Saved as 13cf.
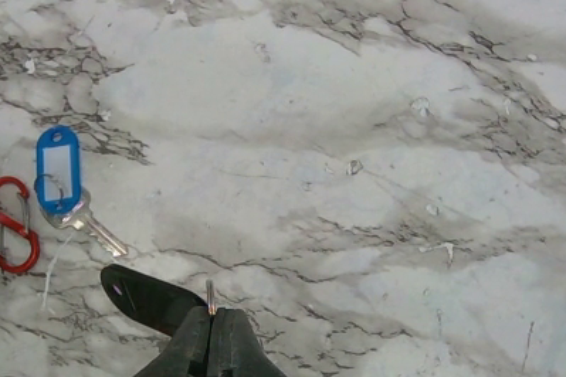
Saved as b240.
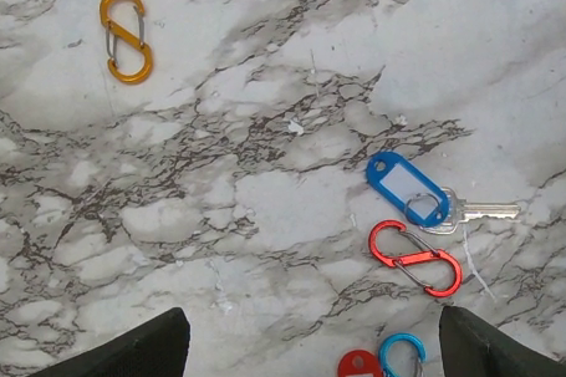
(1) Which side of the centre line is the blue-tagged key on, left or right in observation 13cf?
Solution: Left
